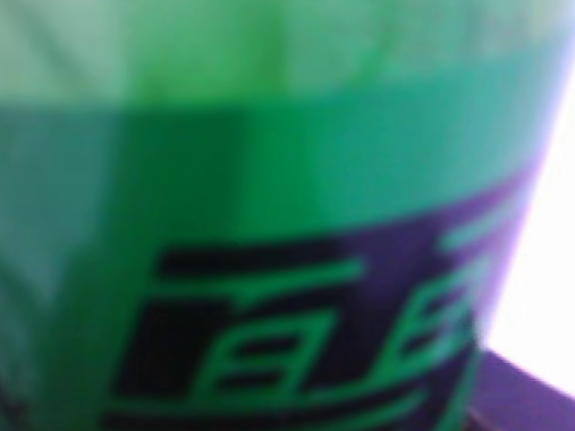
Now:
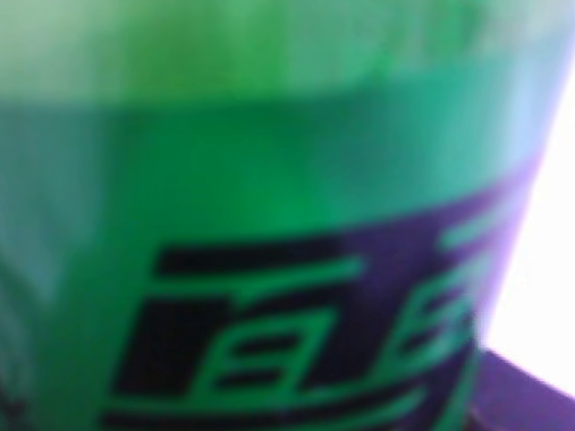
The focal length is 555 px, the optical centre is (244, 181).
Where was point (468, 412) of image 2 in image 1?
on the gripper
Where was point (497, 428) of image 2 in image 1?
on the gripper
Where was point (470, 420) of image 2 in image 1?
on the gripper
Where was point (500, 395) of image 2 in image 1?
on the gripper
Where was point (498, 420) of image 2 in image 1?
on the gripper
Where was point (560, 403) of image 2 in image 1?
on the gripper
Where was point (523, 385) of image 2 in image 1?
on the gripper
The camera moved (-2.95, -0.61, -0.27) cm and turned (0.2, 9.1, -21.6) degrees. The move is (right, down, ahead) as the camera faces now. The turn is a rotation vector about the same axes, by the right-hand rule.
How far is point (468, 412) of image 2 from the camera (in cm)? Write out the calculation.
In image 1: it moves with the camera, so can't triangulate
Depth ≈ 6.5 cm
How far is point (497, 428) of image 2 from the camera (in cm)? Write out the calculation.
In image 1: it moves with the camera, so can't triangulate
Depth ≈ 6.2 cm
